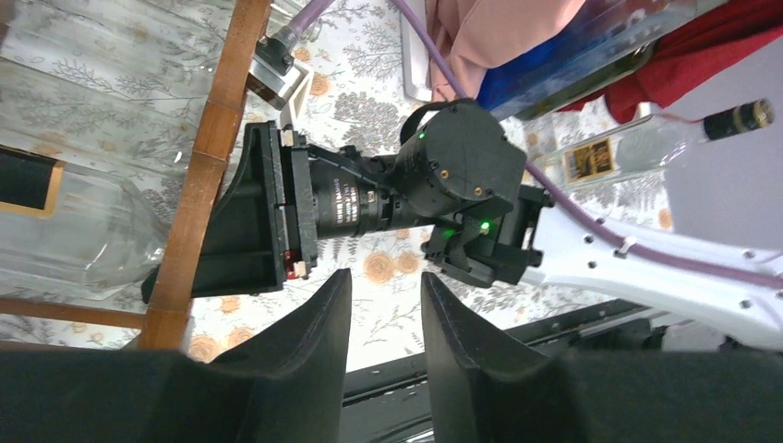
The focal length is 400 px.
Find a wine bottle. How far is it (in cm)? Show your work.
Pixel: (637, 148)
Endpoints: (645, 116), (666, 167)
Size in pixels = sqrt((666 - 645)^2 + (167 - 116)^2) = 55 px
Real size ≈ 6.5 cm
Distance from the camera = focal length * real size / size in pixels = 400 * 6.5 / 55 = 47.3 cm
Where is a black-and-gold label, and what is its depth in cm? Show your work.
Pixel: (30, 173)
Endpoints: (20, 215), (32, 154)
Size in pixels = sqrt((32 - 20)^2 + (215 - 154)^2) = 62 px
Real size ≈ 3.2 cm
Distance from the camera = focal length * real size / size in pixels = 400 * 3.2 / 62 = 20.6 cm
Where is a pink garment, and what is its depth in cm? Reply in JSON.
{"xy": [485, 31], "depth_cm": 45.1}
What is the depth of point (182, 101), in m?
0.419
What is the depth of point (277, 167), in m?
0.231
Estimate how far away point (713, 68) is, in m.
0.462
